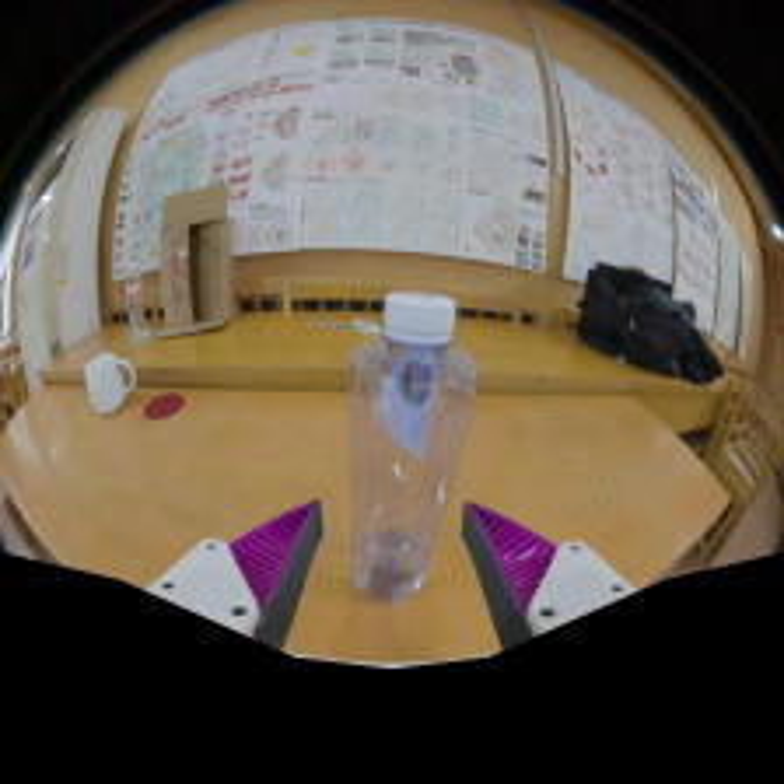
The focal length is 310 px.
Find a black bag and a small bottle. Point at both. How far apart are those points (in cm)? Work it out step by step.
Black bag: pixel (631, 313), depth ≈ 64.4 cm
Small bottle: pixel (411, 393), depth ≈ 12.7 cm
Offset across the image ≈ 70.6 cm
Depth offset = 64.4 - 12.7 = 51.7 cm
Distance = √(offset across the image² + depth offset²) = √(70.6² + 51.7²) = 87.5 cm
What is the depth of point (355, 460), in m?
0.160
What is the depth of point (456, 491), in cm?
34.0
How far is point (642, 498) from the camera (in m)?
0.302
